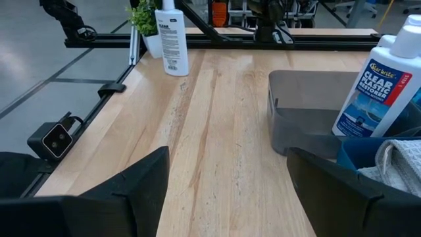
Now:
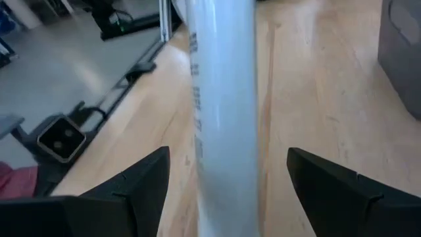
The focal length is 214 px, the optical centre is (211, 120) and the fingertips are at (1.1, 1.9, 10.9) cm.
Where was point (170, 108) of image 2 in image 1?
[140, 124]
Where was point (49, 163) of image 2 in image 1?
[42, 158]
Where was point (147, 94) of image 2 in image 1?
[120, 111]
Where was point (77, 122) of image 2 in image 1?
[66, 128]
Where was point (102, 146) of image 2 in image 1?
[86, 147]
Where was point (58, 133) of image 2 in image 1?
[55, 136]
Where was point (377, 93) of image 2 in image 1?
[261, 133]
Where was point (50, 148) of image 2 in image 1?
[48, 147]
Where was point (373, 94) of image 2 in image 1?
[259, 133]
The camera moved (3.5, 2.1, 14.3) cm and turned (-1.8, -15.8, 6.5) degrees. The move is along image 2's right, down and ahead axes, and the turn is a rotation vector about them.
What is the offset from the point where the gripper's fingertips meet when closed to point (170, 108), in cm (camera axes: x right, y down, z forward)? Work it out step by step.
Same point in image 1: (140, 124)
Lens distortion: small
Without the rotation = (140, 124) rotated by (1.8, 15.8, -6.5) degrees = (202, 122)
Disparity in x = 202 - 170 = 32 px
Pixels from centre = 202 - 211 = -9 px
Depth = (focal length * move right - pixels from centre * move ahead) / disparity = (214 * 3.5 - (-9) * 14.3) / 32 = (749 - (-128.7)) / 32 = 877.7 / 32 = 27.4 cm
Right of the camera = (x - centre x) * depth / focal length = (170 - 211) * 27.4 / 214 = -5.2 cm
Down from the camera = (y - centre y) * depth / focal length = (108 - 120) * 27.4 / 214 = -1.5 cm
Offset = (right, down, depth) - fingertips = (-5.2, -1.5, 27.4) - (1.1, 1.9, 10.9) = (-6.3, -3.4, 16.5) cm
Between the fingers? no
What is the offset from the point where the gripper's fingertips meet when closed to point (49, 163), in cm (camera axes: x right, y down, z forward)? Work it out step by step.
Same point in image 1: (42, 158)
Lens distortion: small
Without the rotation = (42, 158) rotated by (1.8, 15.8, -6.5) degrees = (127, 159)
Disparity in x = 127 - 49 = 78 px
Pixels from centre = 127 - 211 = -84 px
Depth = (focal length * move right - pixels from centre * move ahead) / disparity = (214 * 3.5 - (-84) * 14.3) / 78 = (749 - (-1201.2)) / 78 = 1950.2 / 78 = 25.0 cm
Right of the camera: about -19.1 cm
Down from the camera: about 5.1 cm
Offset = (right, down, depth) - fingertips = (-19.1, 5.1, 25.0) - (1.1, 1.9, 10.9) = (-20.2, 3.2, 14.1) cm
Between the fingers? no
